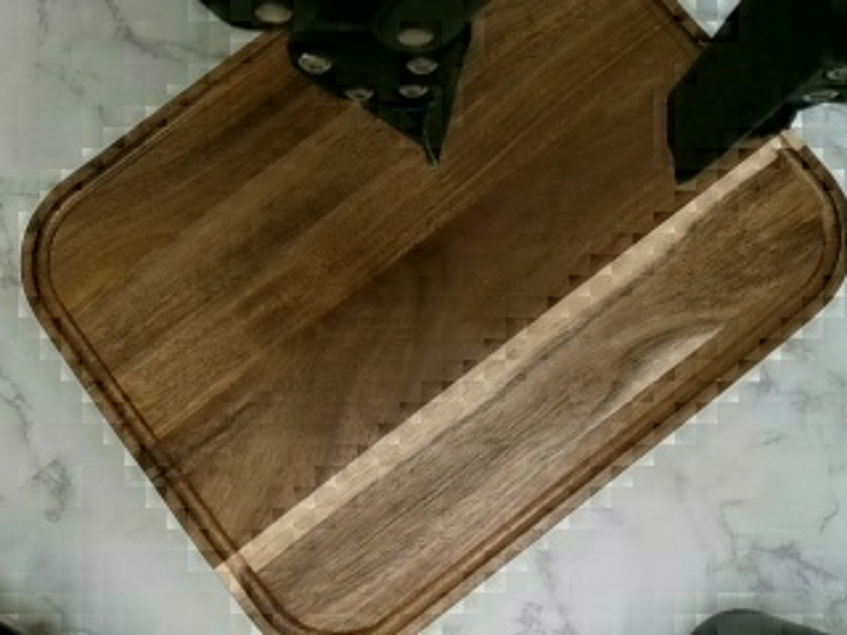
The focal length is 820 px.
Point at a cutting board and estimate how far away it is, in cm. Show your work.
Location: (387, 342)
Edges: (150, 475), (694, 55)
Span in the image = √((694 − 150)² + (475 − 55)²) = 687 px
Real span ≈ 38.1 cm
Depth = focal length × real span ÷ span in the image = 820 × 38.1 ÷ 687 = 45.5 cm
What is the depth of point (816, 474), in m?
0.445
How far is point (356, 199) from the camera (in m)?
0.458
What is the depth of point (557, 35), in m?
0.467
